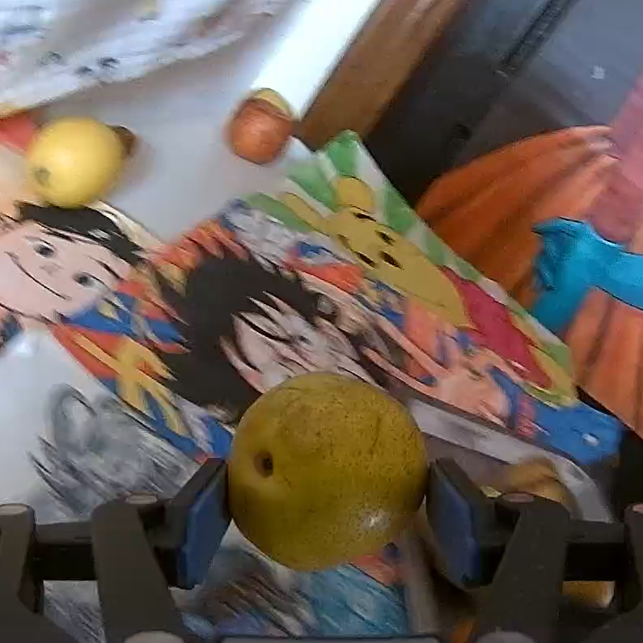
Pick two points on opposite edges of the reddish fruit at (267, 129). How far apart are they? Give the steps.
Physical size ≈ 5.8 cm
Opposite edges: (235, 111), (287, 141)
Size in pixels = √((287 - 235)² + (141 - 111)²) = 60 px
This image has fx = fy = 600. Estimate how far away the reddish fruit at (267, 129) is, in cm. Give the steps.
Depth = focal length · physical size / size in pixels = 600 · 5.8 / 60 = 58.0 cm
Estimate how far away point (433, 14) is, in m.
0.576
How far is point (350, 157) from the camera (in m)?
0.642
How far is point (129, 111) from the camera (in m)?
0.445
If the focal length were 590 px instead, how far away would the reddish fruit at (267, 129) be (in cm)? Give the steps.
Depth = focal length · physical size / size in pixels = 590 · 5.8 / 60 = 57.0 cm
